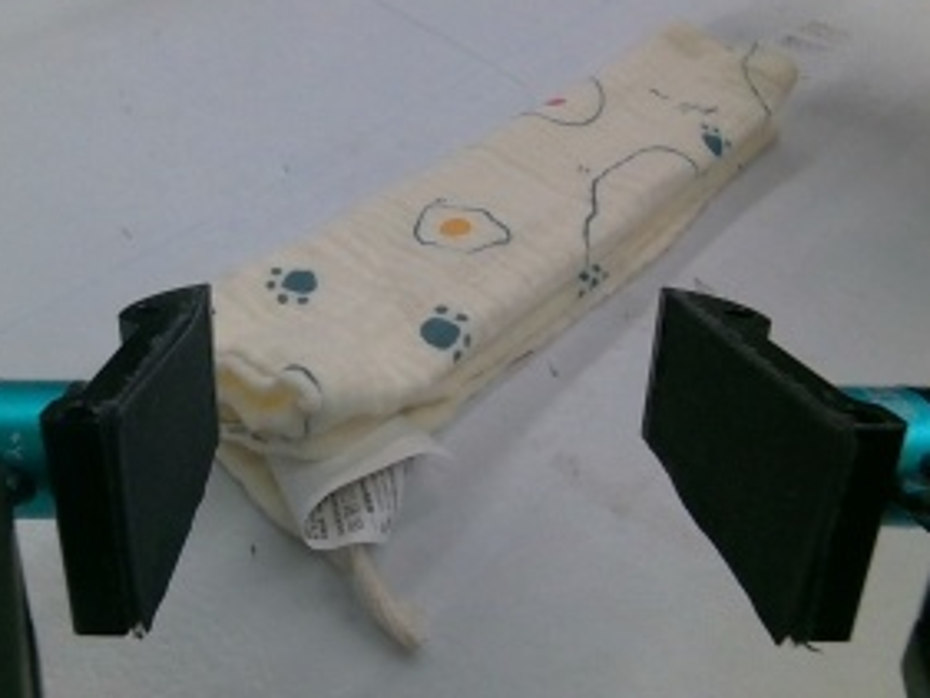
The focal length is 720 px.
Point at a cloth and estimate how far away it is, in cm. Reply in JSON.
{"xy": [372, 325], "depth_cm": 18.7}
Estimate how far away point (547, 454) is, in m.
0.202
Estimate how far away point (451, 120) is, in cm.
30.6
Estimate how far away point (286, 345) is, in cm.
17.1
